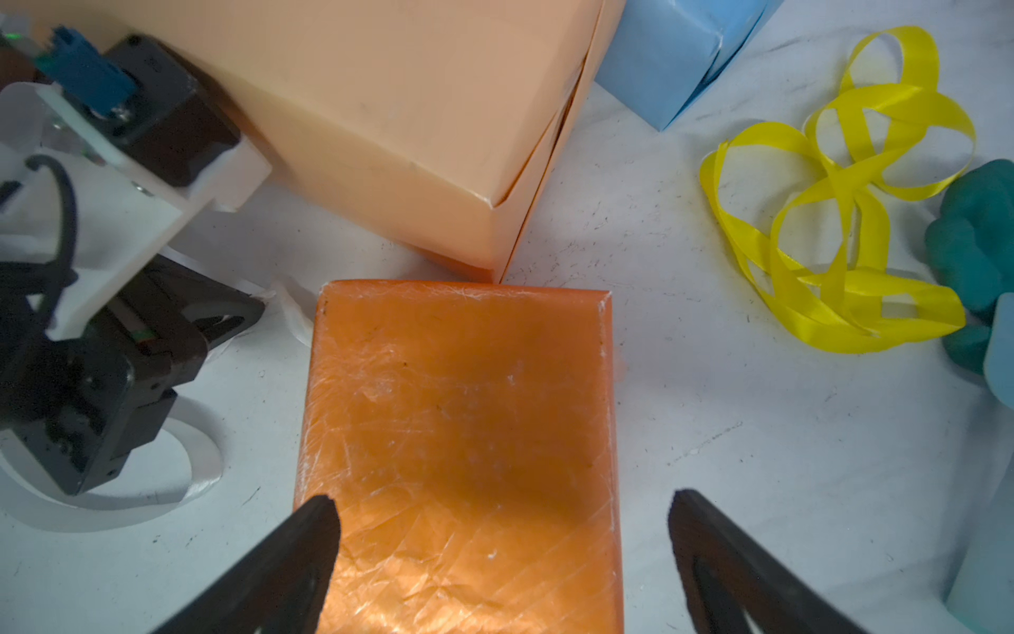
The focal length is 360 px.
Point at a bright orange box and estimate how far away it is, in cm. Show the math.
Pixel: (466, 394)
Opposite edges: (300, 457), (615, 457)
Span in the image = 615 - 300 = 315 px
Actual span ~ 12.7 cm
Depth = focal length * actual span / span in the image = 360 * 12.7 / 315 = 14.5 cm
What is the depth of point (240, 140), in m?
0.14
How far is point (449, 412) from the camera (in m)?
0.15
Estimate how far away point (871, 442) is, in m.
0.22
